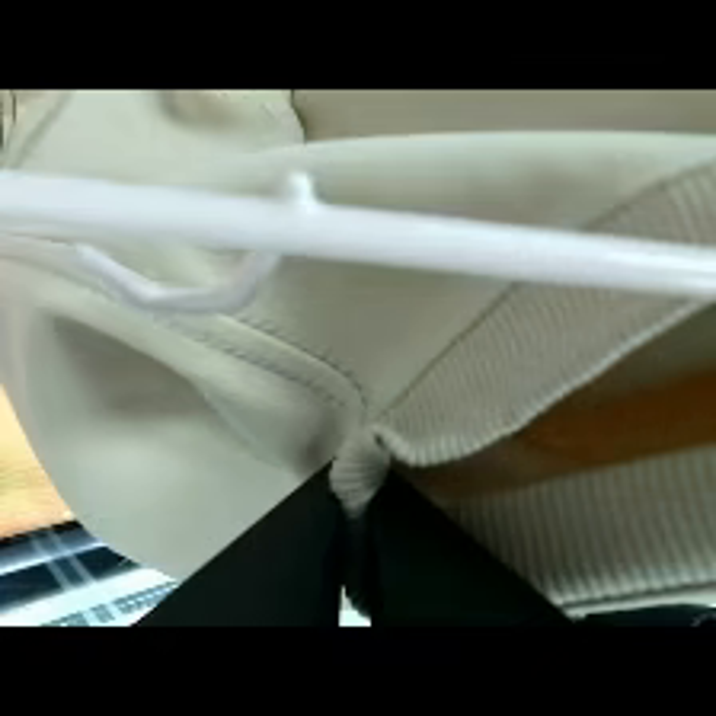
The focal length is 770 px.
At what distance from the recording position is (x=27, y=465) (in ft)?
1.050
